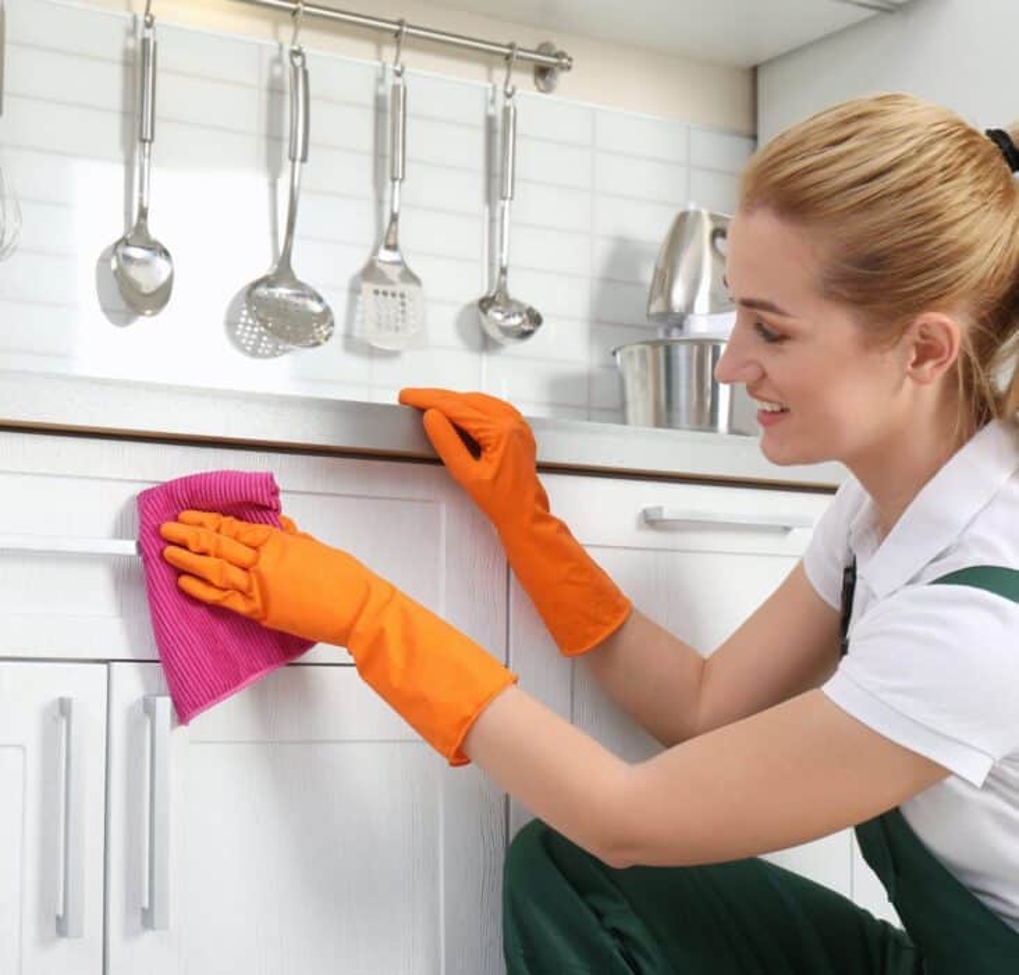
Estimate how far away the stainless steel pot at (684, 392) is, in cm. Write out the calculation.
Edges: (623, 405), (754, 405)
Physical size: about 16.8 cm
Apparent size = 754 - 623 = 131 px
Focal length: about 1520 px
Distance = focal length * physical size / apparent size = 1520 * 16.8 / 131 = 194.9 cm
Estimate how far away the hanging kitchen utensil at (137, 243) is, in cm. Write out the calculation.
Edges: (145, 1), (169, 301)
Physical size: about 37.8 cm
Apparent size = sqrt((169 - 145)^2 + (301 - 1)^2) = 301 px
Distance = focal length * physical size / apparent size = 1520 * 37.8 / 301 = 190.9 cm
